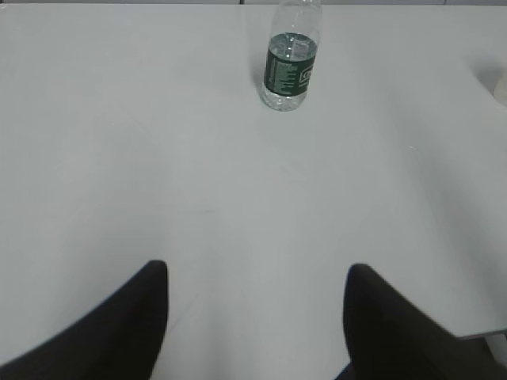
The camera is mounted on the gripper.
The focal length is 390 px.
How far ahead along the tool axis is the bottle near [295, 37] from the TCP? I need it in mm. Approx. 359 millimeters
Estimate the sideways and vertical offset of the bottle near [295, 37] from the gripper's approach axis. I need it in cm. Right: 4.1 centimeters, up: 6.1 centimeters
